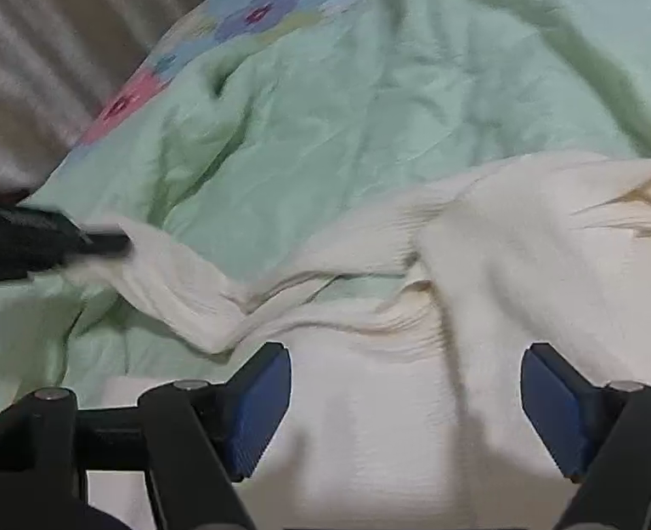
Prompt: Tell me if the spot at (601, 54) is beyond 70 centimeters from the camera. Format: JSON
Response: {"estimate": false}

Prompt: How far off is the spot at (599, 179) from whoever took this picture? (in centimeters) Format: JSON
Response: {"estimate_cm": 29.4}

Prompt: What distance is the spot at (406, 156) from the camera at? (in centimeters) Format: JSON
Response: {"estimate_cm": 41.5}

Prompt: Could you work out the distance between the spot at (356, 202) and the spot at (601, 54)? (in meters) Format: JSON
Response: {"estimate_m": 0.185}

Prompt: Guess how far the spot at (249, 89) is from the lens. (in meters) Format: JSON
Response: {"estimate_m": 0.603}

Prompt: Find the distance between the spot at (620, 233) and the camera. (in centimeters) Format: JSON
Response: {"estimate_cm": 28.2}

